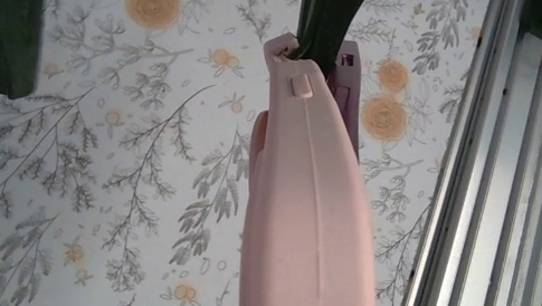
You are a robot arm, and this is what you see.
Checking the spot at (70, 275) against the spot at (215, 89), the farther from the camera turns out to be the spot at (215, 89).
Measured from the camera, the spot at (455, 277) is 37.2 cm away.
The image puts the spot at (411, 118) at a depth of 40.0 cm.
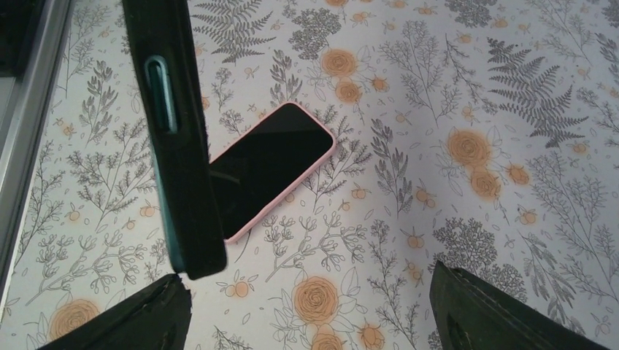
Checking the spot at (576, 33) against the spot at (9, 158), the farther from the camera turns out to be the spot at (576, 33).
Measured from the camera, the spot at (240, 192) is 29.4 cm away.
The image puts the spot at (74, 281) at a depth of 27.2 cm.
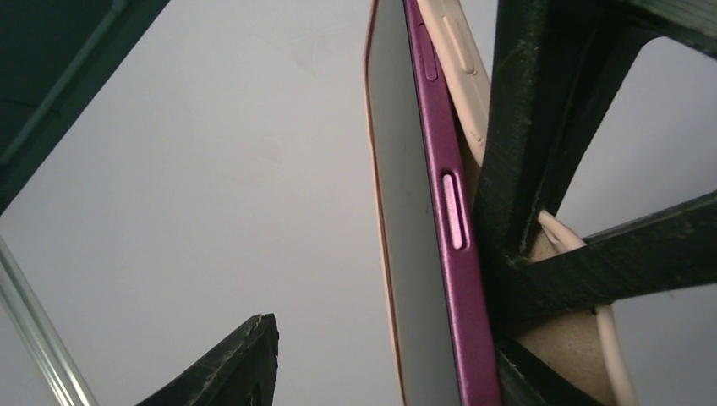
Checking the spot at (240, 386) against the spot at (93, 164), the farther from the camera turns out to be the spot at (93, 164).
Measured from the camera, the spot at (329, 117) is 46.7 cm away.
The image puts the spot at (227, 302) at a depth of 50.7 cm.
